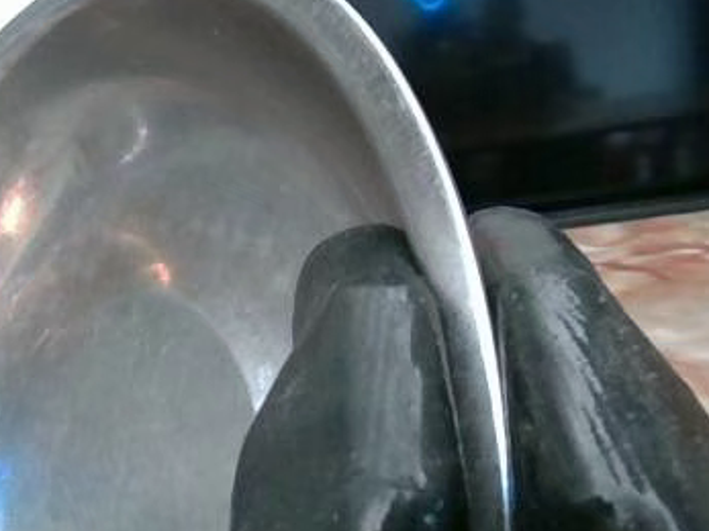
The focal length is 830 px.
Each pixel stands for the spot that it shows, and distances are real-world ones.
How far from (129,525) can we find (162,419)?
1.9 cm

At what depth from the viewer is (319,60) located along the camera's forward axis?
0.325ft

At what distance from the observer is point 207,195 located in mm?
147

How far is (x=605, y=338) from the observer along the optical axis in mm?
66

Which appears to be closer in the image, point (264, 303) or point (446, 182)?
point (446, 182)

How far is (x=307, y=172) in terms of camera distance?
0.127 m

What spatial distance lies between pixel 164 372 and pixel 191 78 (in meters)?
0.053

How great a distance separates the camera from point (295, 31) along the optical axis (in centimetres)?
10.4

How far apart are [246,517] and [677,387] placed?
35mm

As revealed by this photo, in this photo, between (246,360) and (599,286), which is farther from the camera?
(246,360)

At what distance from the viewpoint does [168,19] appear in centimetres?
13.8

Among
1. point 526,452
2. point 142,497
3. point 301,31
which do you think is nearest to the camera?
point 526,452

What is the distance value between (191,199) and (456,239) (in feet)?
0.273

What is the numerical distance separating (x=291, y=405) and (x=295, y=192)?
0.068 meters

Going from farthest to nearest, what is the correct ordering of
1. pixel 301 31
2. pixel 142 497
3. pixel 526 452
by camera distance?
1. pixel 142 497
2. pixel 301 31
3. pixel 526 452

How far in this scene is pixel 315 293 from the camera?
78 mm

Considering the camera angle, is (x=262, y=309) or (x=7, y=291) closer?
(x=262, y=309)

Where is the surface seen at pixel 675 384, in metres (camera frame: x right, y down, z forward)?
(0.025, 0.009, 0.064)

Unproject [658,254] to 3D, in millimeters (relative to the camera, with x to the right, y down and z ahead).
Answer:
(286, -10, 778)

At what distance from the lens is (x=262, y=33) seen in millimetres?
120

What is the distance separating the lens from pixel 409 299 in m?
0.071

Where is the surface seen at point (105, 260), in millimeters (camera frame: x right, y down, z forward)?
(-51, -1, 167)
